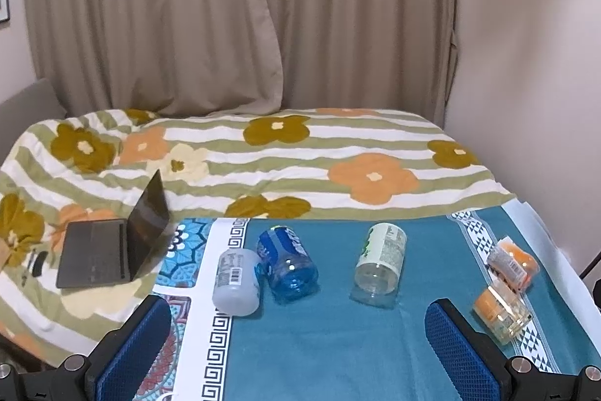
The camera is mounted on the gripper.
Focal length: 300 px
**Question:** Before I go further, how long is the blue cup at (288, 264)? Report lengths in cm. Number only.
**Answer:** 10.8

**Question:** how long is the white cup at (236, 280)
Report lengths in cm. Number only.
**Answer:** 9.1

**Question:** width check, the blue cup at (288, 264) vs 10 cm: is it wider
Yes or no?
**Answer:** No

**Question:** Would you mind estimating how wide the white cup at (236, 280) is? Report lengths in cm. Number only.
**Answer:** 5.7

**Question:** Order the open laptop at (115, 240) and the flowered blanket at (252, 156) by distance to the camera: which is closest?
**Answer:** open laptop

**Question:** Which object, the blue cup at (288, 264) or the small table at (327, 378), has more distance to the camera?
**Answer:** blue cup

